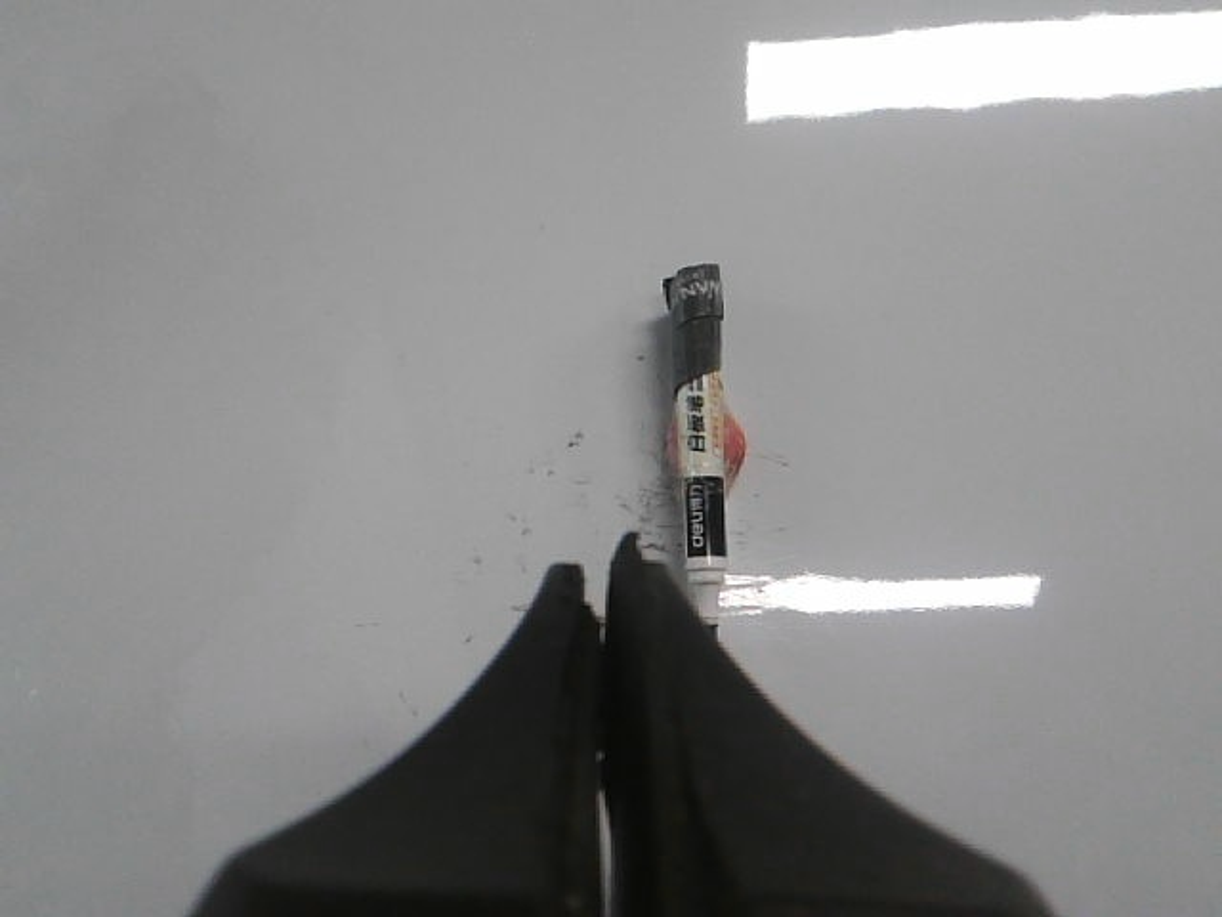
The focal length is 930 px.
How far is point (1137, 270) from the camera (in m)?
0.364
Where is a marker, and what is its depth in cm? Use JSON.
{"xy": [694, 291], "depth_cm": 34.2}
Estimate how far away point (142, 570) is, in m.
0.356
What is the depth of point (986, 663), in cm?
33.3
